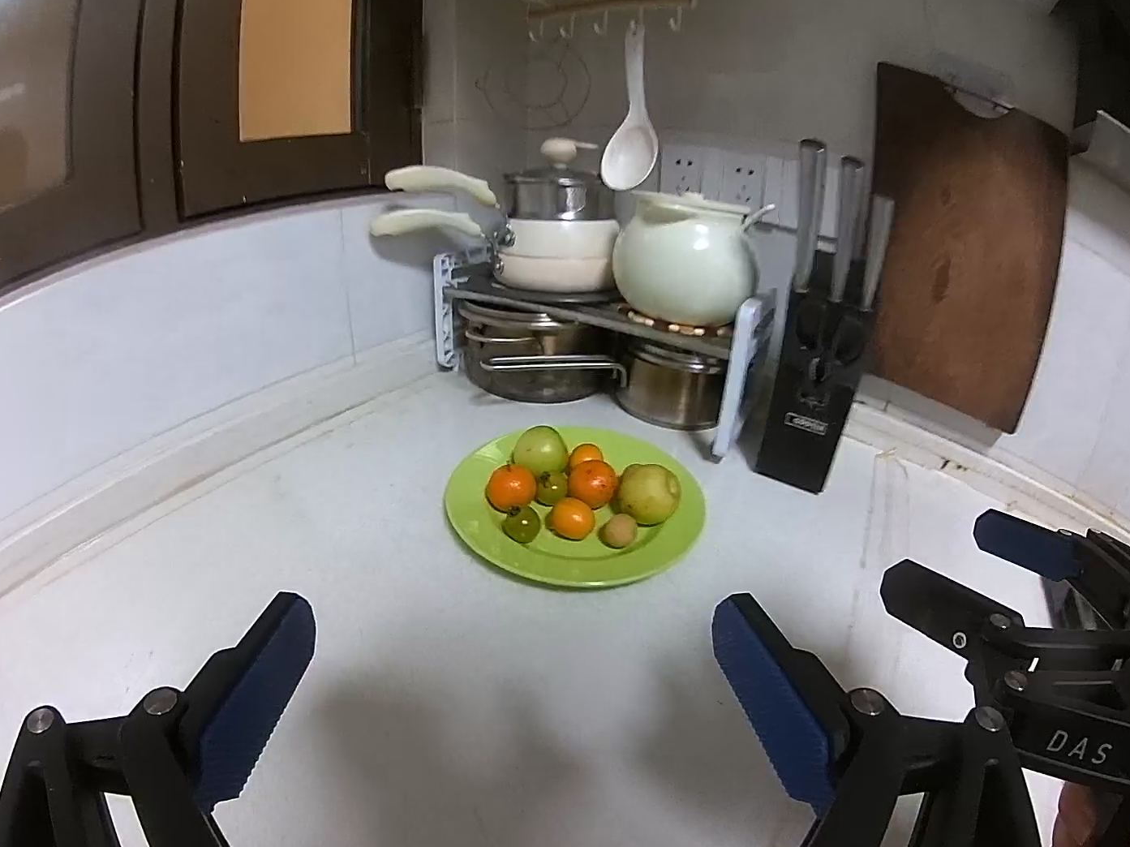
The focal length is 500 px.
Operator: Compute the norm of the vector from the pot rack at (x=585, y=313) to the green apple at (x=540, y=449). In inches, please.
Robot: 6.9
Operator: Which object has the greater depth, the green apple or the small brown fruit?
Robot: green apple
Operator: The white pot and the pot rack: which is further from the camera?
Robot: pot rack
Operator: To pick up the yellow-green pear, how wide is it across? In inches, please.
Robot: 2.1
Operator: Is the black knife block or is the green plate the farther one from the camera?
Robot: black knife block
